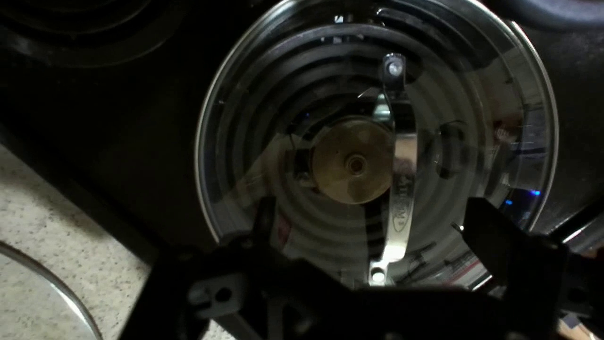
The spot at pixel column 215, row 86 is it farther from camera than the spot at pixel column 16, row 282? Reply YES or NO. NO.
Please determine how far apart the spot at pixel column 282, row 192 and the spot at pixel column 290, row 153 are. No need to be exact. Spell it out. Thirty millimetres.
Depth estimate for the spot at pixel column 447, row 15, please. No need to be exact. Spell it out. Two hundred twenty millimetres.
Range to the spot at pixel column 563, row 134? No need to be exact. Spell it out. Two hundred forty-three millimetres.
